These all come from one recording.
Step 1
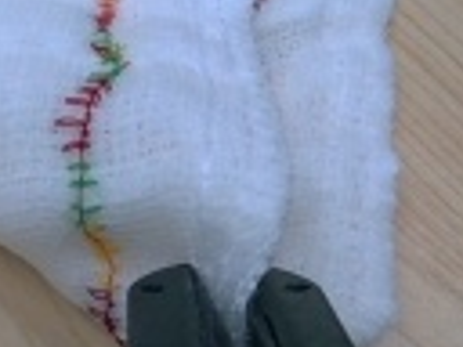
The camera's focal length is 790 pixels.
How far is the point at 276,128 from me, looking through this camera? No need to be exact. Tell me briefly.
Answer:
Somewhere near 11 cm.
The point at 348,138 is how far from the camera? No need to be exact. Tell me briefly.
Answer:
That's 13 cm.
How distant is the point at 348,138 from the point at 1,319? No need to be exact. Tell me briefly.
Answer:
6 cm
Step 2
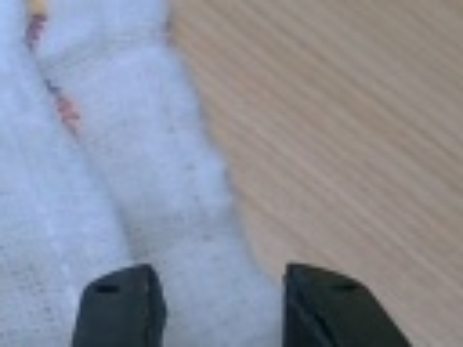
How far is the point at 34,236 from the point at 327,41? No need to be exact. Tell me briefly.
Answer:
They're about 9 cm apart.
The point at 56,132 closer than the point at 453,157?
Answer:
Yes
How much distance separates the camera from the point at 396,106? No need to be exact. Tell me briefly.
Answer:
That's 17 cm.
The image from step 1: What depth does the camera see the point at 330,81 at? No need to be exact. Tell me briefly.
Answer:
I'd say 13 cm.
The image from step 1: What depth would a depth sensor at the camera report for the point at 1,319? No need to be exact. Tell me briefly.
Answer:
I'd estimate 12 cm.
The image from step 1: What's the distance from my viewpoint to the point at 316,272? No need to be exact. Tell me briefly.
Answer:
That's 11 cm.
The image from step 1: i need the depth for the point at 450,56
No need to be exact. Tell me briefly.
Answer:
Close to 17 cm.
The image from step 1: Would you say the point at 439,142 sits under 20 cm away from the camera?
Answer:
Yes
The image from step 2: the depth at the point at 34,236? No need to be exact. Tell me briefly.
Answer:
Estimated at 11 cm.
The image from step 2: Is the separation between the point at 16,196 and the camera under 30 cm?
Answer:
Yes
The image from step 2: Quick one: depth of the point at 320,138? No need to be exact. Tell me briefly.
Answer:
The camera is 16 cm from the point at 320,138.
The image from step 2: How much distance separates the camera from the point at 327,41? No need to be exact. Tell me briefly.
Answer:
Around 18 cm.
